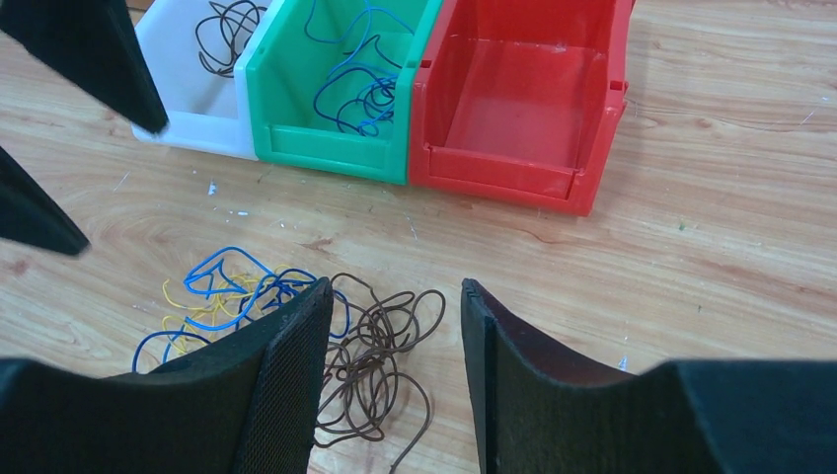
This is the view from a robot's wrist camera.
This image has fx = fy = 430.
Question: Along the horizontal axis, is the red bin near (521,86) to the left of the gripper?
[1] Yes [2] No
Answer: 2

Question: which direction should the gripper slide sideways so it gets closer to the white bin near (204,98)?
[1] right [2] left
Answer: 2

